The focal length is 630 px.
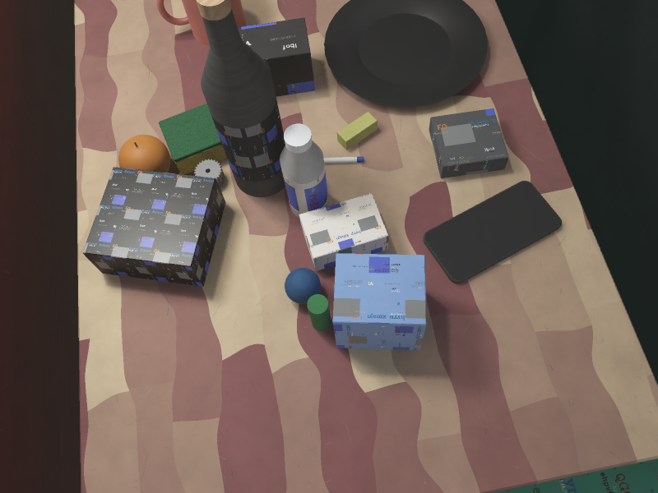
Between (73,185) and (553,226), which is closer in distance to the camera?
(553,226)

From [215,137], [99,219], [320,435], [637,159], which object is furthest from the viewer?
[637,159]

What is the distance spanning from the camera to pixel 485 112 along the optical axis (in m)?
0.82

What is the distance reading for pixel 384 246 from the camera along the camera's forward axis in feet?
2.52

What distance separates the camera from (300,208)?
77.9cm

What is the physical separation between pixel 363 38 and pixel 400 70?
8.0 centimetres

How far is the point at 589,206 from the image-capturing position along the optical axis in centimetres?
144.3

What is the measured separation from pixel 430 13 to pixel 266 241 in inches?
17.12

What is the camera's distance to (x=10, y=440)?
2.336 ft

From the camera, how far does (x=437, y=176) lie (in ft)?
2.69

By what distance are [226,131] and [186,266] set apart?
0.16 meters

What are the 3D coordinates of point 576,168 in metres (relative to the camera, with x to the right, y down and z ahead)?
(0.579, -0.183, 1.468)

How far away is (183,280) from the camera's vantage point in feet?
2.51

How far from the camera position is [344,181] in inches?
32.49

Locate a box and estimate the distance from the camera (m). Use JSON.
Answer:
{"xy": [344, 230], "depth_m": 0.751}

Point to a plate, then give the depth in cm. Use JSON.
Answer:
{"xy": [405, 49], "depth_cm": 91.1}

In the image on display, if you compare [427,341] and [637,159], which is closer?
[427,341]

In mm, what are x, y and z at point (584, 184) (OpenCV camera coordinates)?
(587, -143, 1446)

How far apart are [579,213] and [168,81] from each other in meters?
0.60

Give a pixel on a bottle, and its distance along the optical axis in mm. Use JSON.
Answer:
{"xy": [303, 171], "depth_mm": 706}

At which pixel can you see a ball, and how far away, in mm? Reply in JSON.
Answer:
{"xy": [302, 285], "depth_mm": 721}
